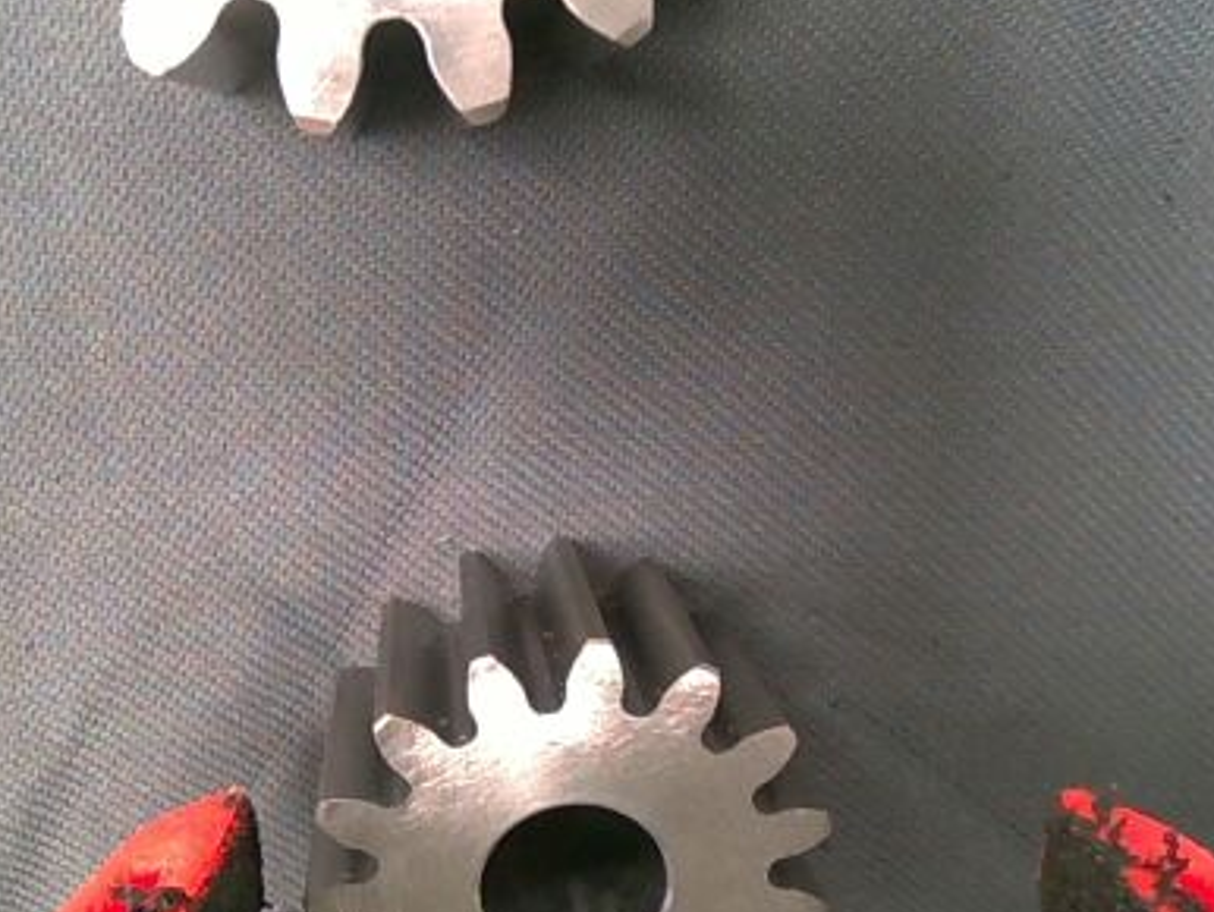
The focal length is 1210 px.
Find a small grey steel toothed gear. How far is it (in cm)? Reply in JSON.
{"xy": [605, 743], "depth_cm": 9.2}
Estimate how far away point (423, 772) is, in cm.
9.2
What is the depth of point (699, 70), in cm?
10.3
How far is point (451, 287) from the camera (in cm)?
10.6
